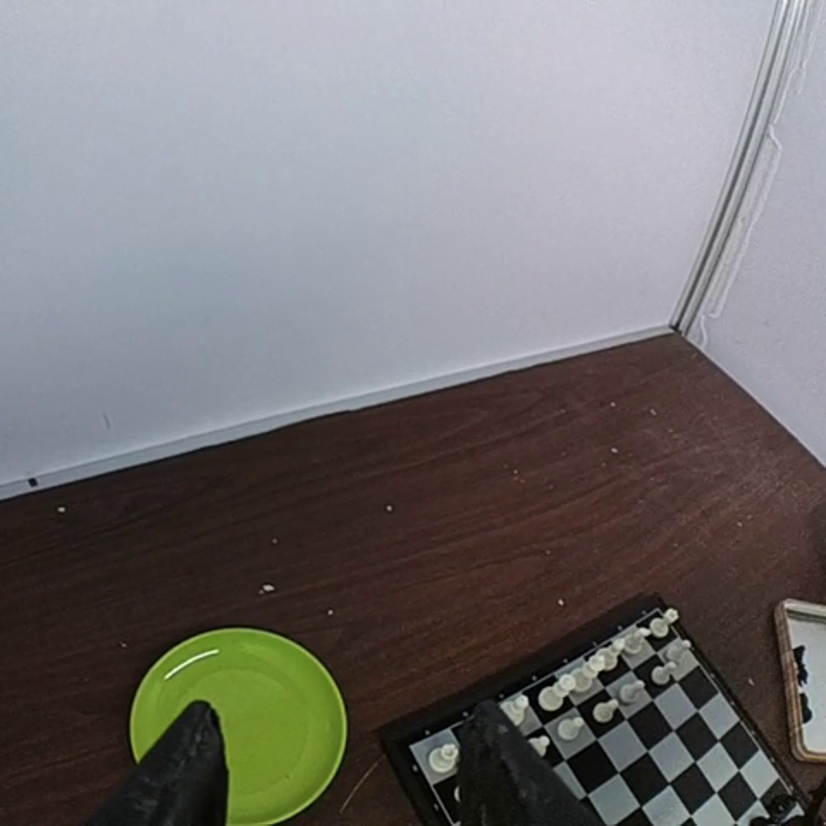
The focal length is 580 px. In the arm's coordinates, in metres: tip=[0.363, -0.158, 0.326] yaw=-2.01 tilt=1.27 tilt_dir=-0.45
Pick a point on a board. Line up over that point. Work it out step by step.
Board: pixel (678, 758)
Spot straight below the gripper: below the image
Error right in the image ≈ 0.273 m
Error up in the image ≈ 0.060 m
Image right, in the arm's axes = (cos(yaw), sin(yaw)) = (cos(-2.01), sin(-2.01)) = (-0.425, -0.905)
Image up, in the arm's axes = (-sin(yaw), cos(yaw)) = (0.905, -0.425)
Move = error right × image right + error up × image up = 0.273 × (-0.425, -0.905) + 0.060 × (0.905, -0.425) = (-0.062, -0.273) m
New position = tip + move = (0.363, -0.158) + (-0.062, -0.273) = (0.301, -0.431) m
Distance to move = √((-0.062)² + (-0.273)²) = 0.280 m
Lined up before the move (within 0.02 m)? 0.280 ≥ 0.02, so no
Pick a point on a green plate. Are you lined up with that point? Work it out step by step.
Green plate: pixel (277, 701)
Spot straight below the gripper: below the image
Error right in the image ≈ -0.032 m
Error up in the image ≈ 0.125 m
Image right, in the arm's axes = (cos(yaw), sin(yaw)) = (cos(-2.01), sin(-2.01)) = (-0.425, -0.905)
Image up, in the arm's axes = (-sin(yaw), cos(yaw)) = (0.905, -0.425)
Move = error right × image right + error up × image up = -0.032 × (-0.425, -0.905) + 0.125 × (0.905, -0.425) = (0.127, -0.024) m
New position = tip + move = (0.363, -0.158) + (0.127, -0.024) = (0.490, -0.182) m
Distance to move = √(0.127² + (-0.024)²) = 0.129 m
Lined up (within 0.02 m)? 0.129 ≥ 0.02, so no
